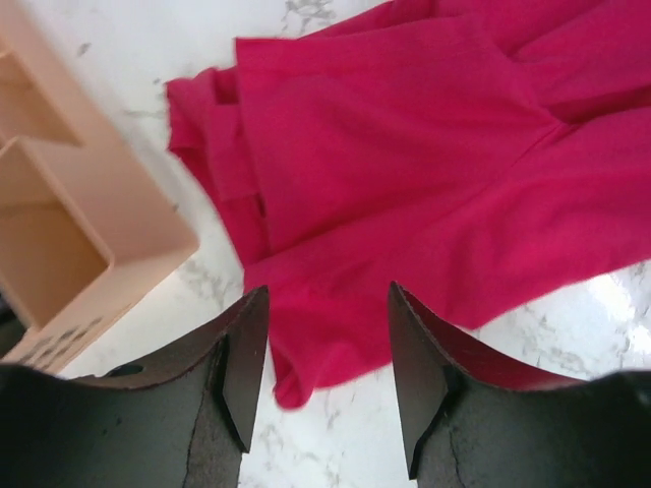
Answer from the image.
Query: Could you work out the distance between pixel x=424, y=145 and pixel x=14, y=298? Measure in centimeters. Reply in plain English.
Result: Straight line: 23.4 centimetres.
Query: Estimate the real-world distance between pixel x=533, y=266 and pixel x=129, y=98. Measure in centimeters. Reply in plain English.
Result: They're about 28.9 centimetres apart.
Query: how far away is pixel x=424, y=145 from the camera in this shot
Measure in centimeters. Reply in plain English.
Result: Close to 22.1 centimetres.
Query: Tell me the distance between the camera and pixel x=200, y=445. Measure in centimeters. Reply in plain English.
Result: Maybe 7.2 centimetres.
